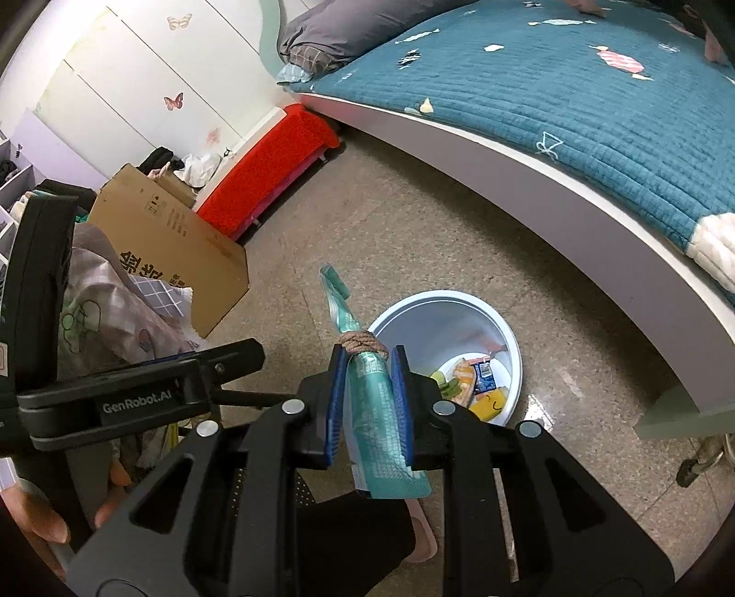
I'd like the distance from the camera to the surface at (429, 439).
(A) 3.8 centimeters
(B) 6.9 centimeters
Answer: B
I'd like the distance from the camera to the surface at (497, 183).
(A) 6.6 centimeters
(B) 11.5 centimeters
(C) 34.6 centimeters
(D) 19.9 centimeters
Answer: C
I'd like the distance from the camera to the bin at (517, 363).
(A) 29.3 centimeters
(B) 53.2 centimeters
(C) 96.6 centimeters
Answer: A
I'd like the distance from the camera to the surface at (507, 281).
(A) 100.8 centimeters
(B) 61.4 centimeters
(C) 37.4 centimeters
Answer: B
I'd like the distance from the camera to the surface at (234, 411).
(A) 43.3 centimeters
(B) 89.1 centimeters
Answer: B
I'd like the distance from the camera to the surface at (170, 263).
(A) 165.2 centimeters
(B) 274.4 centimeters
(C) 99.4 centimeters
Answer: C
